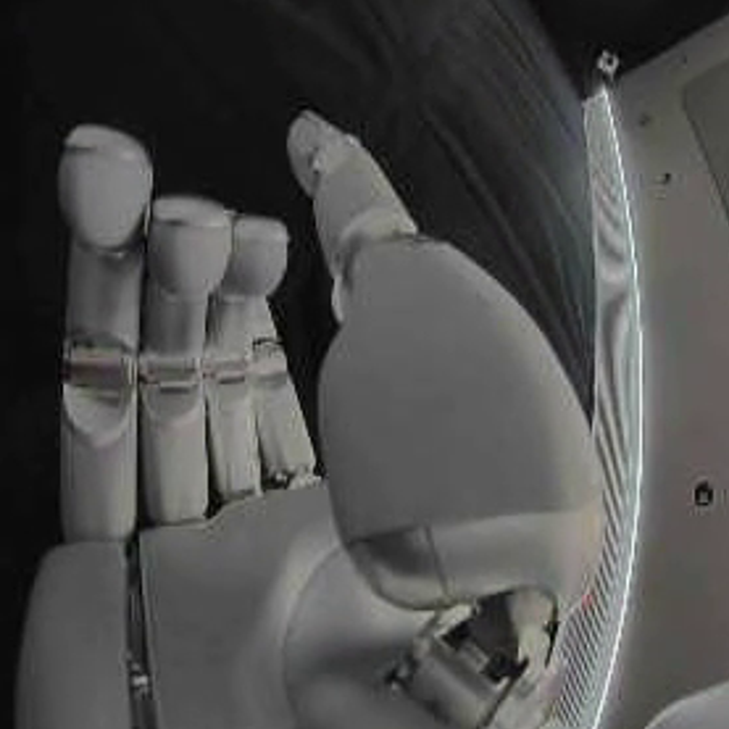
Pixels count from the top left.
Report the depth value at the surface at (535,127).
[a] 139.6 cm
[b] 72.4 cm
a
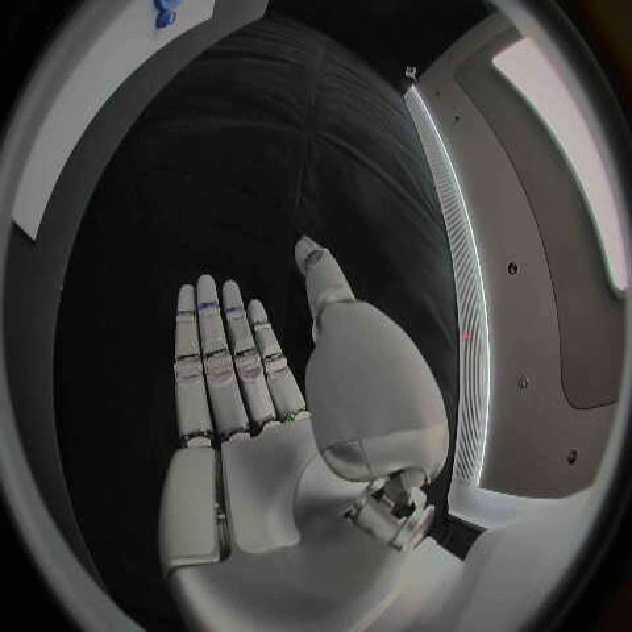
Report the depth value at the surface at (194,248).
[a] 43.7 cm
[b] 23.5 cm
a
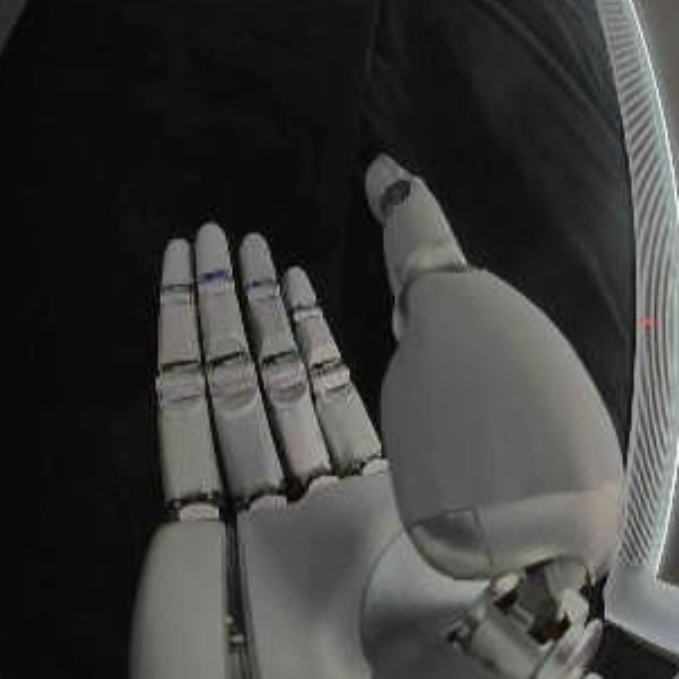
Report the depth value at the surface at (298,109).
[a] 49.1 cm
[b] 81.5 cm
a
